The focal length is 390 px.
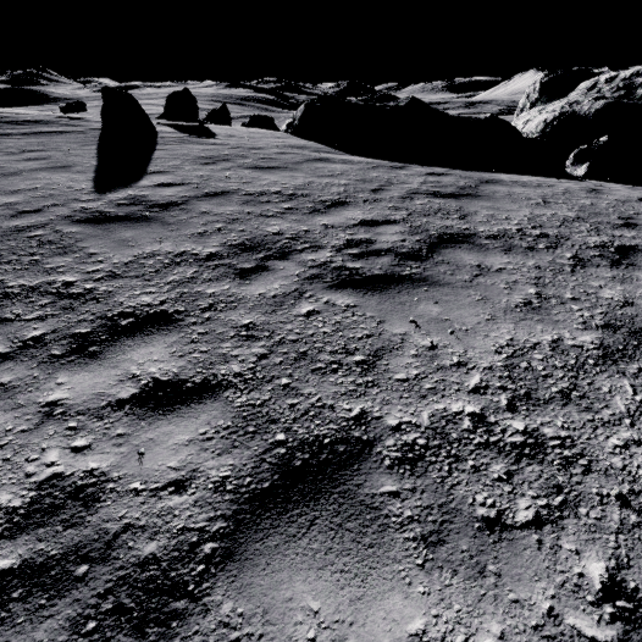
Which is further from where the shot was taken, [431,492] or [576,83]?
[576,83]

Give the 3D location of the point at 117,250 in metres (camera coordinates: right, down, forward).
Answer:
(-2.51, -0.87, 4.85)

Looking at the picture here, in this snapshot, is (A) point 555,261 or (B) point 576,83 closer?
(A) point 555,261

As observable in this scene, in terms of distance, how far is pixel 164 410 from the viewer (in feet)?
8.54

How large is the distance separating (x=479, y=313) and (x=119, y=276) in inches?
148

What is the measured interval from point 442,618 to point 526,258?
427 centimetres

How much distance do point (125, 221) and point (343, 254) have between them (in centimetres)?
331

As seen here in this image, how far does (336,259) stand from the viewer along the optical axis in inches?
185

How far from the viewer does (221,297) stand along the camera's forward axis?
3897 millimetres

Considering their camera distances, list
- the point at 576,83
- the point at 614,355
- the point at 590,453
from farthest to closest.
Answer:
the point at 576,83
the point at 614,355
the point at 590,453

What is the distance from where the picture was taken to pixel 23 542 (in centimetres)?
188

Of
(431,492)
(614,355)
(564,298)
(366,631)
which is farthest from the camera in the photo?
(564,298)

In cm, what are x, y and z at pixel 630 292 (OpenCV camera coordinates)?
(325, -30, 407)

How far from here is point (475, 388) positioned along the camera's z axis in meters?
2.81

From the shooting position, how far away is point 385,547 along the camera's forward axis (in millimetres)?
1871

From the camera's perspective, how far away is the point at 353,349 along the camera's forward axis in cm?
319

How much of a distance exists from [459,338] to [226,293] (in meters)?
2.27

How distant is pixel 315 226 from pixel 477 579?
4736mm

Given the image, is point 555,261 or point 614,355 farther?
point 555,261

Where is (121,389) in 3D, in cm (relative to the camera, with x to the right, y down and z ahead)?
(-140, 48, 277)

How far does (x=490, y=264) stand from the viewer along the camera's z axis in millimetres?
4631

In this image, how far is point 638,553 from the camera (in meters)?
1.85

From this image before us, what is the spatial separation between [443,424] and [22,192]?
788cm
